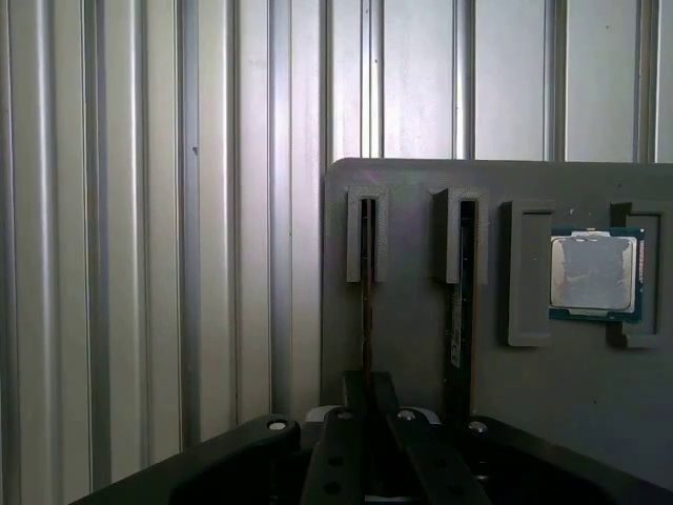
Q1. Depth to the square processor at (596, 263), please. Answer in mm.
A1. 161 mm

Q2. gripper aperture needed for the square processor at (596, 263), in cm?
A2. 3.3 cm

